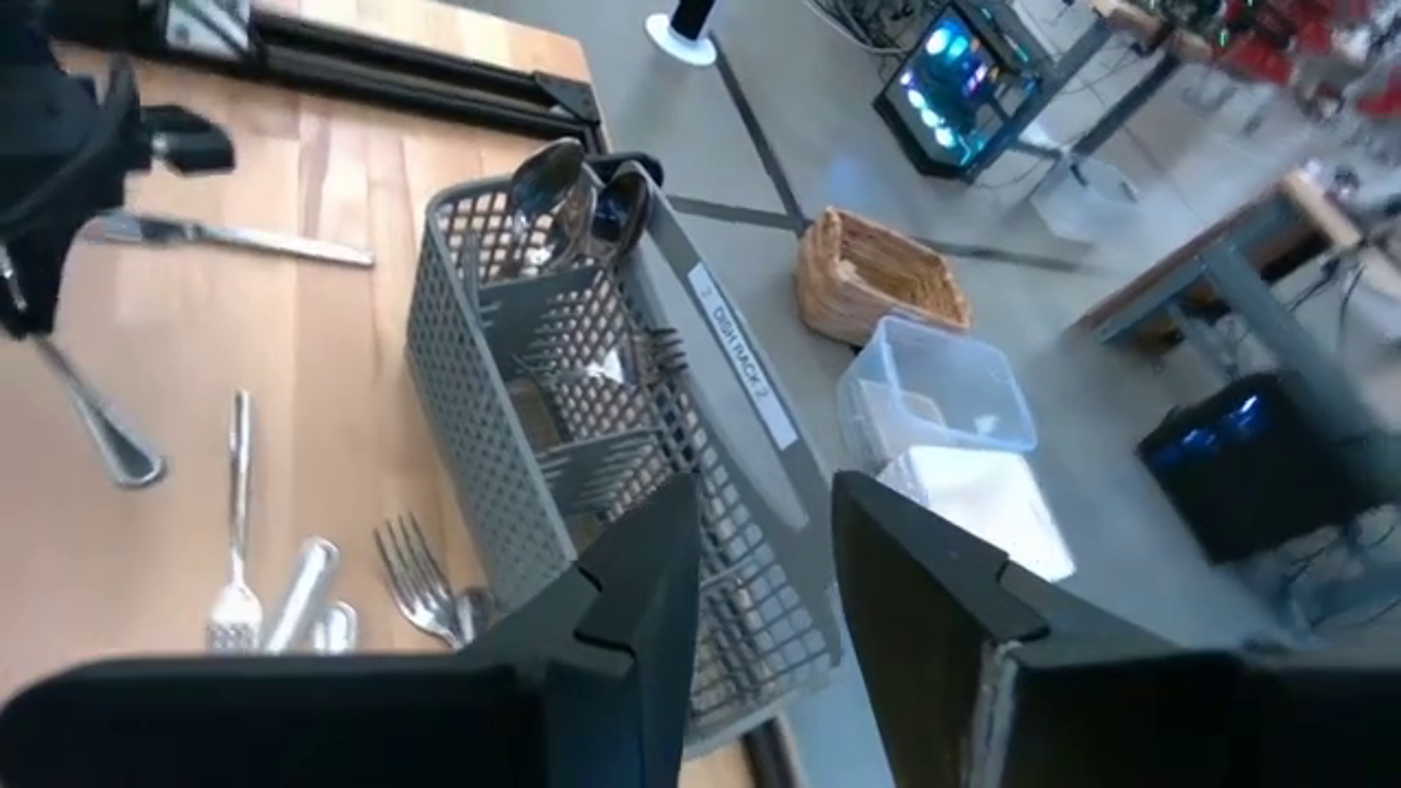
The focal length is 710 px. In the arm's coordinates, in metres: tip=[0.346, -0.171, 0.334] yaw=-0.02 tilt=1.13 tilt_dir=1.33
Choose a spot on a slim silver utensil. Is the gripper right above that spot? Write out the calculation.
Slim silver utensil: at (421, 589)
Where the gripper would land: below the picture
Offset right in the picture ≈ -0.036 m
Offset up in the picture ≈ 0.123 m
Picture right, in the arm's axes = (cos(yaw), sin(yaw)) = (cos(-0.02), sin(-0.02)) = (1.000, -0.020)
Picture up, in the arm's axes = (-sin(yaw), cos(yaw)) = (0.020, 1.000)
Move = offset right · picture right + offset up · picture up = -0.036 · (1.000, -0.020) + 0.123 · (0.020, 1.000) = (-0.034, 0.124) m
Target = tip + move = (0.346, -0.171) + (-0.034, 0.124) = (0.312, -0.047) m
Distance to move = √((-0.034)² + 0.124²) = 0.129 m
Lined up (within 0.02 m)? 0.129 ≥ 0.02, so no
